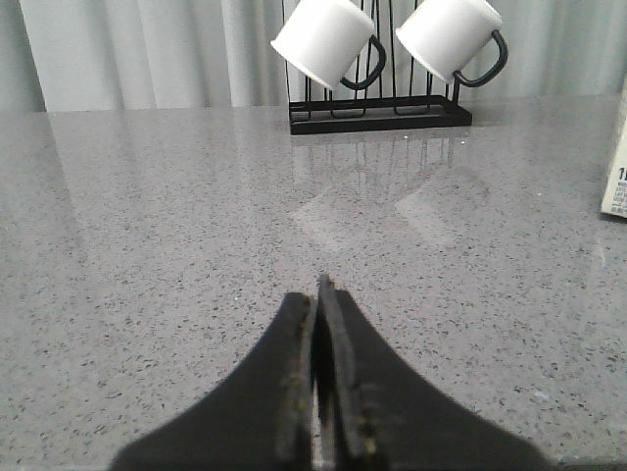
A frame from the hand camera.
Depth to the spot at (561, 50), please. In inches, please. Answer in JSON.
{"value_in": 30.1}
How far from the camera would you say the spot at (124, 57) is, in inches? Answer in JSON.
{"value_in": 29.7}
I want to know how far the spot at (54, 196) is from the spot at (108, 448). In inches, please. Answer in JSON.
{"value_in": 12.3}
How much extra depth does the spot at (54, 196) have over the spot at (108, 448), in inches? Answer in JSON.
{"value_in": 9.8}
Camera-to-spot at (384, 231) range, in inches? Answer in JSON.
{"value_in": 13.6}
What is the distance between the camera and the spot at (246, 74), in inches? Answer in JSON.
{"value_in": 29.3}
